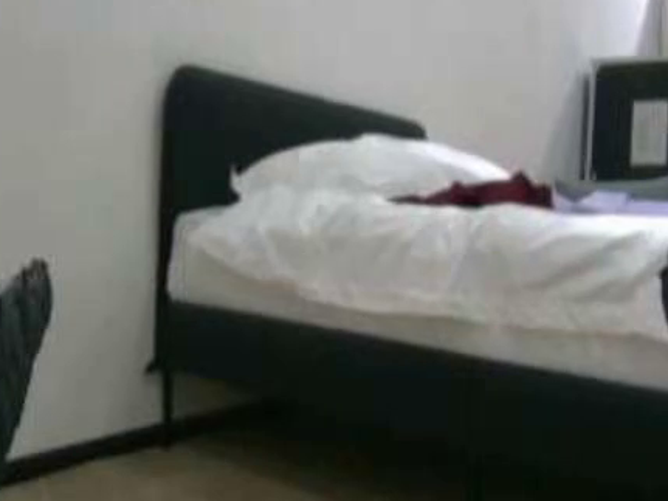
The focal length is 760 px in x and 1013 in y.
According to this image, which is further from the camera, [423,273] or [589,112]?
[589,112]

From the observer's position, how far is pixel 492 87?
402.7 cm

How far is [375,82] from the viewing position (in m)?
3.15

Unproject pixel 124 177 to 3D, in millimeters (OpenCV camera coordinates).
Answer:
(-597, -155, 2134)

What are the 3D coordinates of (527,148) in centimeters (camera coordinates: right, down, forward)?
(112.3, -44.4, 447.5)

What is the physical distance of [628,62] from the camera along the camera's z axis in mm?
5024

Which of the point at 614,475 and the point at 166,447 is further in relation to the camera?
the point at 166,447

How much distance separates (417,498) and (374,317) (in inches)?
17.61

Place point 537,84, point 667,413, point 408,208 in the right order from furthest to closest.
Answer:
1. point 537,84
2. point 408,208
3. point 667,413

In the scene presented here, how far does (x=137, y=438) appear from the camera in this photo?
2212 mm

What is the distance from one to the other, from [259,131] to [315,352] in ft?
2.59

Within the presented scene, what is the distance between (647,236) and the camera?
56.48 inches

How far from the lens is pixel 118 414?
2162 millimetres

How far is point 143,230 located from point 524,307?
1.15m

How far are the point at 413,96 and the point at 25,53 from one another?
6.244 feet

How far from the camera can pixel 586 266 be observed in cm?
150.0

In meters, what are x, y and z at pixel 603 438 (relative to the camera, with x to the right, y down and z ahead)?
(0.525, 0.276, 1.486)

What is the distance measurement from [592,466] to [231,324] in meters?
0.99

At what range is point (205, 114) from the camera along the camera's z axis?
2.31 metres

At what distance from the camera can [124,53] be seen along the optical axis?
2111 mm

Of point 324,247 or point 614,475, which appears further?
point 324,247

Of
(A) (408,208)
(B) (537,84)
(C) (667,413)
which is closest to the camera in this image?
(C) (667,413)

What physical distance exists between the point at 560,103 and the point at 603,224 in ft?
11.46
